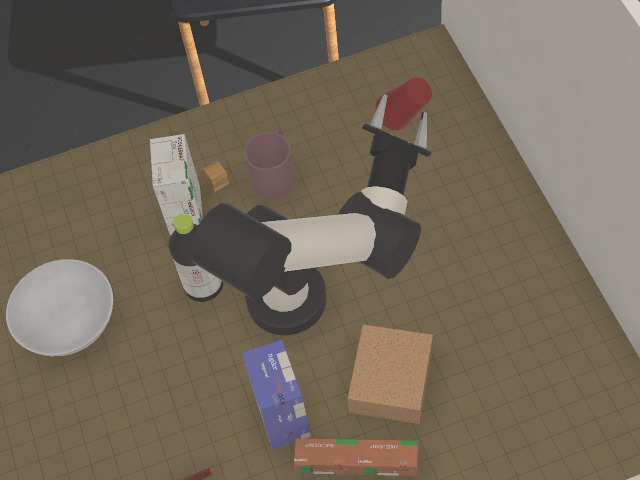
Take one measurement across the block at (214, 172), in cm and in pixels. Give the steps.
Real span ≈ 4.6 cm
Edges: (210, 165), (222, 187)
Span in pixels = √((222 − 210)² + (187 − 165)²) = 25 px
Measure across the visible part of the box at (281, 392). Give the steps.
Real span ≈ 6.4 cm
Edges: (257, 401), (298, 387)
Span in pixels = √((298 − 257)² + (401 − 387)²) = 43 px
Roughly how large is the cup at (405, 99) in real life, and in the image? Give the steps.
Real span ≈ 10.9 cm
Edges: (382, 123), (424, 80)
Span in pixels = √((424 − 382)² + (123 − 80)²) = 60 px
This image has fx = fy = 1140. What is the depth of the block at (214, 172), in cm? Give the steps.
Depth = focal length × real span / span in pixels = 1140 × 4.6 / 25 = 209.8 cm
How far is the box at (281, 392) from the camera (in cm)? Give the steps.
Depth = focal length × real span / span in pixels = 1140 × 6.4 / 43 = 169.7 cm
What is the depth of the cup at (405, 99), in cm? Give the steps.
Depth = focal length × real span / span in pixels = 1140 × 10.9 / 60 = 207.1 cm
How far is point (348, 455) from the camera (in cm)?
176.8
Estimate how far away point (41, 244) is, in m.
2.061
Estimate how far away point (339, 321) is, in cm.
193.6
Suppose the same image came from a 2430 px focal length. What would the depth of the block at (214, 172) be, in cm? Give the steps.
Depth = focal length × real span / span in pixels = 2430 × 4.6 / 25 = 447.1 cm
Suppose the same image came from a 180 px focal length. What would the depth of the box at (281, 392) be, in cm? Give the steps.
Depth = focal length × real span / span in pixels = 180 × 6.4 / 43 = 26.8 cm
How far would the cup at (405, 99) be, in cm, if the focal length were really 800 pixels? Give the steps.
Depth = focal length × real span / span in pixels = 800 × 10.9 / 60 = 145.3 cm
